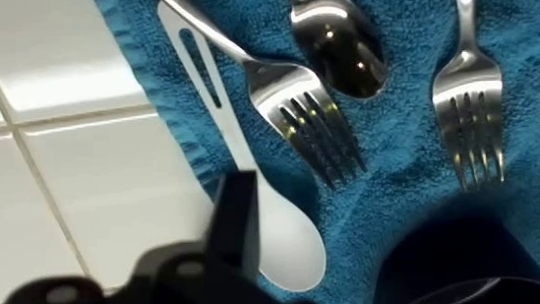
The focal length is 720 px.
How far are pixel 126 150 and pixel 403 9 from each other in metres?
0.136

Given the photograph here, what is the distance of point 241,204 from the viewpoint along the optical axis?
14.1 centimetres

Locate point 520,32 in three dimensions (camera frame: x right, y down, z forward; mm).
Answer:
(100, -47, 278)

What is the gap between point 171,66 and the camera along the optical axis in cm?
28.7

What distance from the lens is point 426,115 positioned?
0.994ft

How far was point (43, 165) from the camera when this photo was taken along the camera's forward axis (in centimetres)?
32.7

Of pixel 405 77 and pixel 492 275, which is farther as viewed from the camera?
pixel 492 275

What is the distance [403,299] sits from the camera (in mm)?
328

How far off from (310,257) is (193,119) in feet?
0.296

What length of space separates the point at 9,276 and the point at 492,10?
267mm

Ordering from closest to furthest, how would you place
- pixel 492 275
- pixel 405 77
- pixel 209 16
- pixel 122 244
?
pixel 209 16, pixel 405 77, pixel 492 275, pixel 122 244

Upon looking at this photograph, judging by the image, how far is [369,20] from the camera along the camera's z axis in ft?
0.893

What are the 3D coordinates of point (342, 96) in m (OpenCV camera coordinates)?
(0.030, -0.023, 0.296)

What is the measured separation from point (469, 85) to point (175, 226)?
15.6 centimetres

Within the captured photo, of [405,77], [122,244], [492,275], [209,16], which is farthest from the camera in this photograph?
[122,244]

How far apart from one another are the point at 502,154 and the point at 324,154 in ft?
0.263

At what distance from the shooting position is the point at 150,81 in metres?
0.294

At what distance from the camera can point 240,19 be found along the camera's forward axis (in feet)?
0.897

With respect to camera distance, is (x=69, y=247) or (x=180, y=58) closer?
(x=180, y=58)

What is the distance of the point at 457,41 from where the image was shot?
27.9 centimetres

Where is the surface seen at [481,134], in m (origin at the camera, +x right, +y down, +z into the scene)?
(0.092, -0.008, 0.309)

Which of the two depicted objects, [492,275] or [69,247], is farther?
[69,247]

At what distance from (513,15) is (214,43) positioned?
0.381 feet
